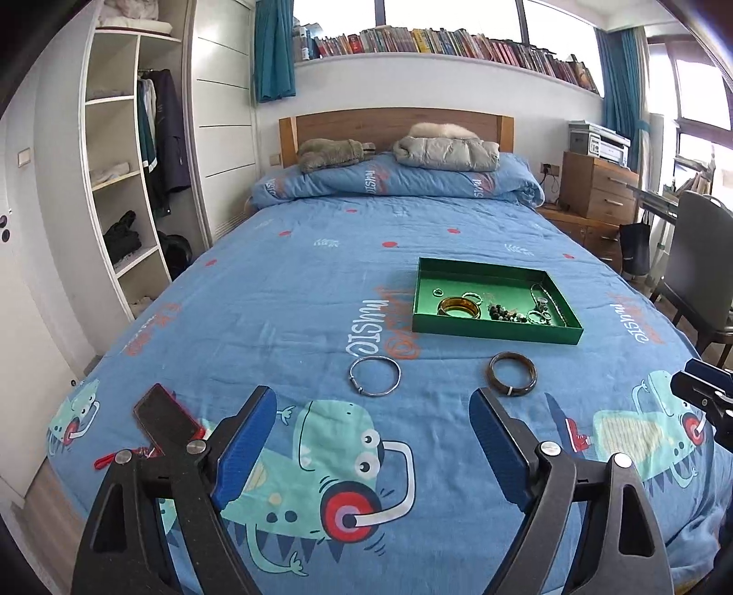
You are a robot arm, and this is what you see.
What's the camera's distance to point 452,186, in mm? The camera is 1272 mm from point 452,186.
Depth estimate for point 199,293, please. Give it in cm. Close to 61.2 cm.
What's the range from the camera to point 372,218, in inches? Maybe 39.9 in.
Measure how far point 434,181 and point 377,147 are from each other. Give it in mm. 600 mm or so.
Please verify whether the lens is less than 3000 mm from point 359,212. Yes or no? yes
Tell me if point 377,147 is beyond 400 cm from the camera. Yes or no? no
